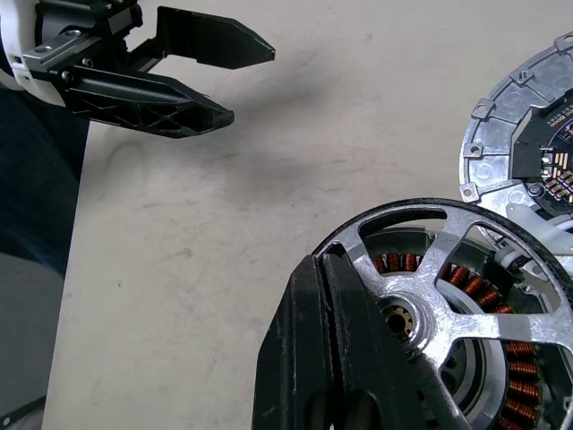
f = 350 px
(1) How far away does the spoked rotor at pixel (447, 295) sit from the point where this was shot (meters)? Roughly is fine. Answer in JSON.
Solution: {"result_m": 0.09}
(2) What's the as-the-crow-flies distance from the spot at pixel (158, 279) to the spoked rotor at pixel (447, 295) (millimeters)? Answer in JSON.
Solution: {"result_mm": 165}
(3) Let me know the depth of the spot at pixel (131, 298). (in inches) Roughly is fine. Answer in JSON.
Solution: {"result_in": 8}
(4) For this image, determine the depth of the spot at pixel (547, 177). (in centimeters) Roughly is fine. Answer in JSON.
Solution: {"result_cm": 11}
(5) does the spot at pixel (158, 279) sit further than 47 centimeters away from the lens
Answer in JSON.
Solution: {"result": false}
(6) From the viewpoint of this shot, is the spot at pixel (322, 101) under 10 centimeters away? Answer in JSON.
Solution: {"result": false}
